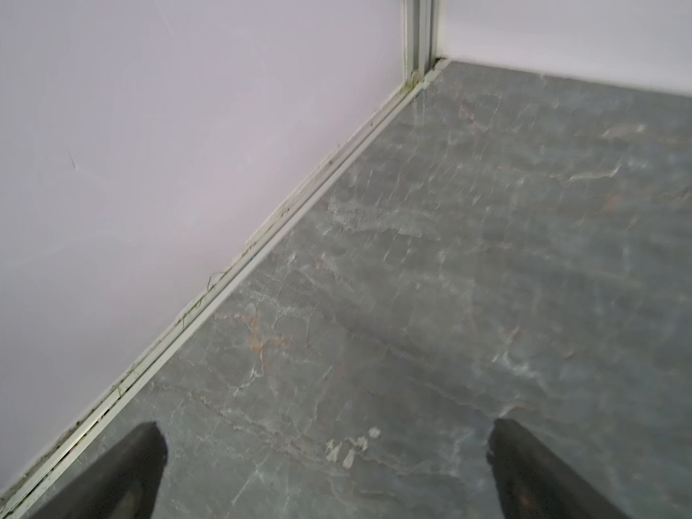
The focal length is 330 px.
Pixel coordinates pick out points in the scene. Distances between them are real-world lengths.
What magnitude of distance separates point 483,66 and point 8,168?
47.9cm

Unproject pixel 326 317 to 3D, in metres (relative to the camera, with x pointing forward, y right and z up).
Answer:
(0.263, -0.017, -0.043)

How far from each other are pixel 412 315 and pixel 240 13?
0.849ft

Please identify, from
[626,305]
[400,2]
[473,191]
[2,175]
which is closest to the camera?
[2,175]

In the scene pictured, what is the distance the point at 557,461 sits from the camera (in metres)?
0.08

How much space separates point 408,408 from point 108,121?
266mm

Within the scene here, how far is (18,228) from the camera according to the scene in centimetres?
18.8

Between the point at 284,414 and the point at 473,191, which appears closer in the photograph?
the point at 284,414

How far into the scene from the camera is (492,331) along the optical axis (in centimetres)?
23.8

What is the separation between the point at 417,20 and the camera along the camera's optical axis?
0.44m

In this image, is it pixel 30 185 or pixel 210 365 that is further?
pixel 210 365

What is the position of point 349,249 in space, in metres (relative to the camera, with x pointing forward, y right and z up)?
(0.298, 0.002, 0.009)

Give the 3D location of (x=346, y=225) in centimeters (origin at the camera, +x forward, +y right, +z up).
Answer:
(31.5, 0.0, 3.0)

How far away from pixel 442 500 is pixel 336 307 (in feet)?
0.44

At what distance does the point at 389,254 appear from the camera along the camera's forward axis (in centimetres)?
28.8

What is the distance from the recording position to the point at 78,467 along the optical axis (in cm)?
22.5

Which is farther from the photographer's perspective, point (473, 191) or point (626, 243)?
point (473, 191)

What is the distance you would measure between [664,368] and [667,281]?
61 millimetres

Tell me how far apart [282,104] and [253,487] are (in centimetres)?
30.0

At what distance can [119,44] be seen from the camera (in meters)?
0.20

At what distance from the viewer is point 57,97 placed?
0.18 metres

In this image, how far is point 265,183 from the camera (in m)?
0.34

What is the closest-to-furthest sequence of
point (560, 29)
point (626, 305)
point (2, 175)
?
point (2, 175) → point (626, 305) → point (560, 29)
